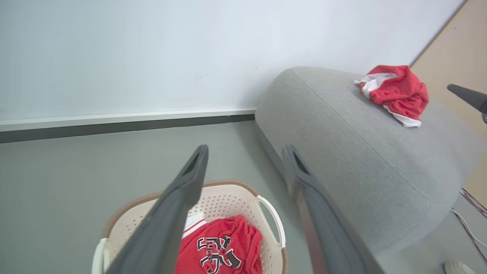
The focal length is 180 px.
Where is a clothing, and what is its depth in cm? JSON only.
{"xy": [391, 86], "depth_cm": 48.7}
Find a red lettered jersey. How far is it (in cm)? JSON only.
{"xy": [220, 248], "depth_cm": 40.0}
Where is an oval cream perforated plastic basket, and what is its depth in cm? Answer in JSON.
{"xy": [229, 199], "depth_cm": 45.8}
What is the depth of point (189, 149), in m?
0.629
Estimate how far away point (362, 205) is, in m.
0.405
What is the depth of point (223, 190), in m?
0.435
